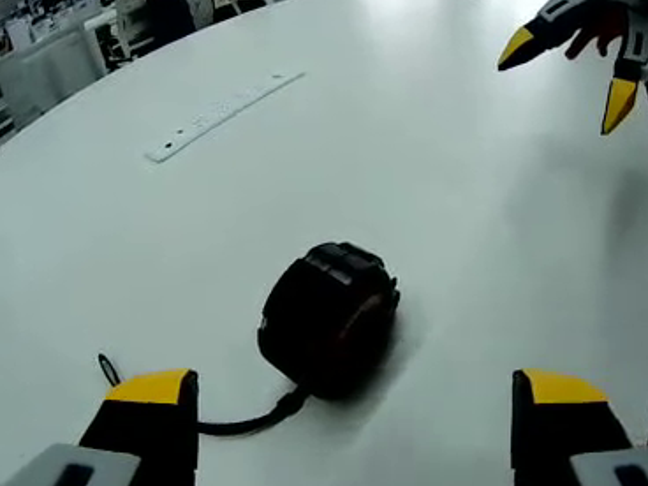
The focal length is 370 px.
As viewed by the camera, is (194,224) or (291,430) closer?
(291,430)

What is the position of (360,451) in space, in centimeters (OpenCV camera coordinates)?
(1.8, 12.7, 20.0)

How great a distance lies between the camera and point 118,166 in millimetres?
460

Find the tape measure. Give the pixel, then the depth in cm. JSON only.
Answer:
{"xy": [330, 317], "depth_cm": 18.3}

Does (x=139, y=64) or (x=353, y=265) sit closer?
(x=353, y=265)

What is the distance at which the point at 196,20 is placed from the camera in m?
2.781

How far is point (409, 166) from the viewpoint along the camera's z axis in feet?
1.243

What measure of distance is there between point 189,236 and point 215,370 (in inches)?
5.71

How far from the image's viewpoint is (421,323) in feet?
0.835

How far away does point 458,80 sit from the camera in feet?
1.703

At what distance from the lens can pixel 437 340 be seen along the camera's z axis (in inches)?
9.58

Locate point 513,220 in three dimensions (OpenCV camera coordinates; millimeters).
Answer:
(170, -17, 307)

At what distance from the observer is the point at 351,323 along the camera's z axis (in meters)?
0.190

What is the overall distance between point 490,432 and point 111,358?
0.923 feet

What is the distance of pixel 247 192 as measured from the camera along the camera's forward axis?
0.380 m

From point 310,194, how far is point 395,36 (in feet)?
1.819

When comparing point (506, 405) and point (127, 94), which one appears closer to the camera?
point (506, 405)

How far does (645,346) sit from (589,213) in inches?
5.90
